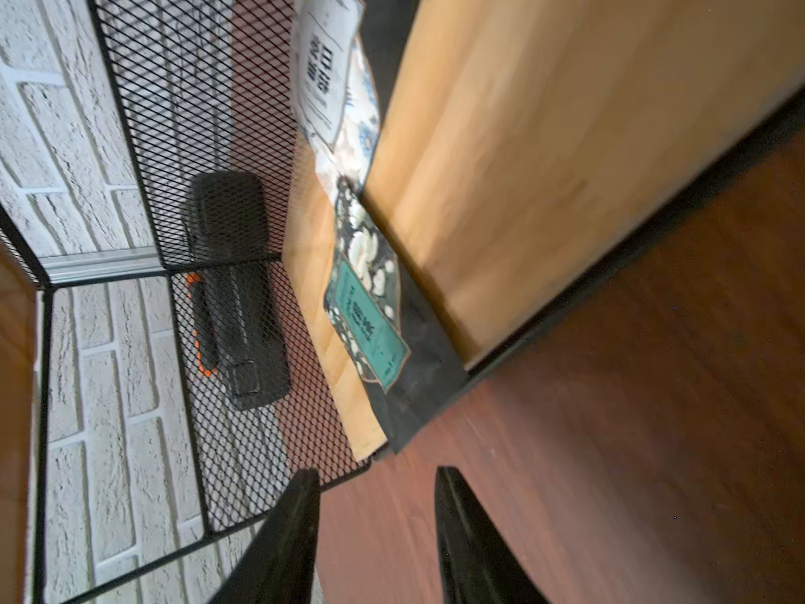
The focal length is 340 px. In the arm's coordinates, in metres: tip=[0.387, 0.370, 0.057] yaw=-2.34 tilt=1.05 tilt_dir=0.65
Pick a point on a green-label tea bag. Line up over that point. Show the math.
Green-label tea bag: at (366, 318)
Going straight down, the gripper lands at: (495, 434)
Offset right in the picture ≈ -0.056 m
Offset up in the picture ≈ 0.025 m
Picture right, in the arm's axes = (cos(yaw), sin(yaw)) = (cos(-2.34), sin(-2.34)) = (-0.696, -0.718)
Picture up, in the arm's axes = (-sin(yaw), cos(yaw)) = (0.718, -0.696)
Move = offset right · picture right + offset up · picture up = -0.056 · (-0.696, -0.718) + 0.025 · (0.718, -0.696) = (0.057, 0.023) m
New position = tip + move = (0.387, 0.370) + (0.057, 0.023) = (0.444, 0.393) m
Distance to move = √(0.057² + 0.023²) = 0.061 m
Lined up before moving (within 0.02 m)? 0.061 ≥ 0.02, so no
